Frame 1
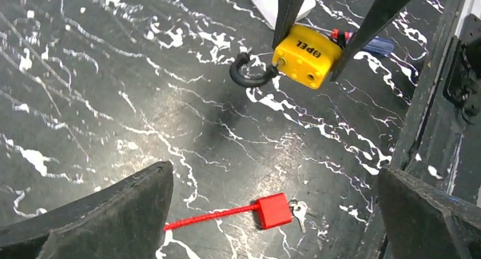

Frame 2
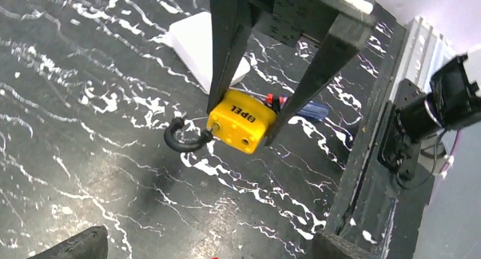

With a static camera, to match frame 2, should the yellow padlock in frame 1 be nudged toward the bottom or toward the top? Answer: Toward the bottom.
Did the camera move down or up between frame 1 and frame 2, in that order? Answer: Up.
